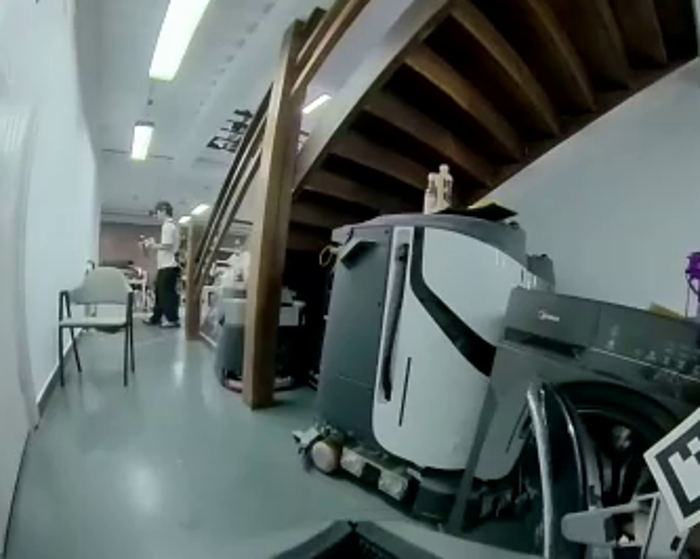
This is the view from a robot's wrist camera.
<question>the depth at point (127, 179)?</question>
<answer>383.2 cm.</answer>
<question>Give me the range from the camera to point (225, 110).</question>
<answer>306.4 cm.</answer>
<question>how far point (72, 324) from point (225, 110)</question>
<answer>242.7 cm.</answer>
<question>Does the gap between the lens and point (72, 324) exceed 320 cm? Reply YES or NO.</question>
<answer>NO.</answer>
